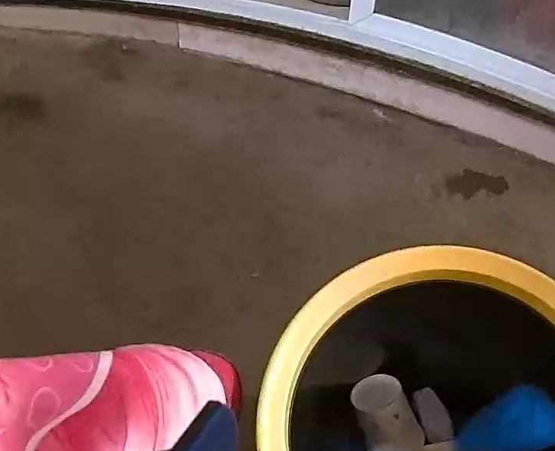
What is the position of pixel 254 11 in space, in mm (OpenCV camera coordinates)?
(-60, -381, 796)

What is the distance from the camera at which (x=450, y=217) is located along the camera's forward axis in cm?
68.9

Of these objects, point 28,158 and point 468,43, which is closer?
point 468,43

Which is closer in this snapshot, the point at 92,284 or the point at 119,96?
the point at 92,284

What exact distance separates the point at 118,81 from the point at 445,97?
0.65 m

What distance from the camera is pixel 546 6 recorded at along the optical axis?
1.772ft

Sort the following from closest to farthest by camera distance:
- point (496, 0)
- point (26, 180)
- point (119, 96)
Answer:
point (496, 0)
point (26, 180)
point (119, 96)

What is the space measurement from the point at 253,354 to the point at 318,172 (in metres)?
0.31

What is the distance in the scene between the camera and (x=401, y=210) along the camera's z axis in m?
0.70

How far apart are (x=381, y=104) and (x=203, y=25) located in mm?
388

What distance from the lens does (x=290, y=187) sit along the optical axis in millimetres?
736

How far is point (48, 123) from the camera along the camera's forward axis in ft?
2.85

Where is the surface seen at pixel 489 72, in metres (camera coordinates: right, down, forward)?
(0.310, -0.244, 0.653)

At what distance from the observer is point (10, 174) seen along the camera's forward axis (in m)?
0.80

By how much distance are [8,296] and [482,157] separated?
2.675 feet

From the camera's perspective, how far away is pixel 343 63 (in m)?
0.81

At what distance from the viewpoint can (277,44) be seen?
2.754 feet
